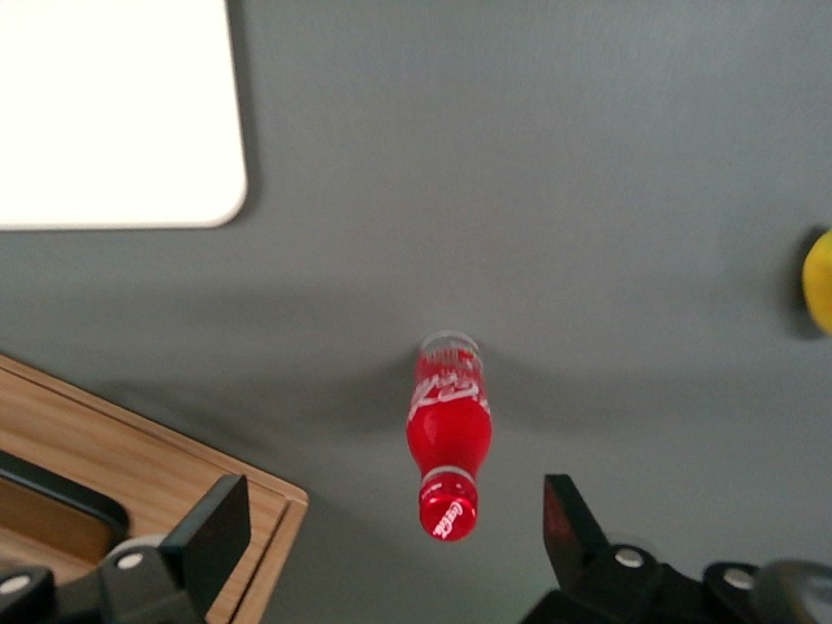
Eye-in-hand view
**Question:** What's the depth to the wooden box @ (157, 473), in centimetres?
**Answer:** About 37.3cm from the camera.

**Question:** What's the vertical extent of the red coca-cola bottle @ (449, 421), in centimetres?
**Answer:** I'd say 18.2cm.

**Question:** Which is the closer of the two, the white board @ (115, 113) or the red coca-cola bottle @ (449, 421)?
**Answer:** The red coca-cola bottle is closer to the camera.

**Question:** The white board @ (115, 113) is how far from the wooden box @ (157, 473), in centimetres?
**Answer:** About 26.4cm.

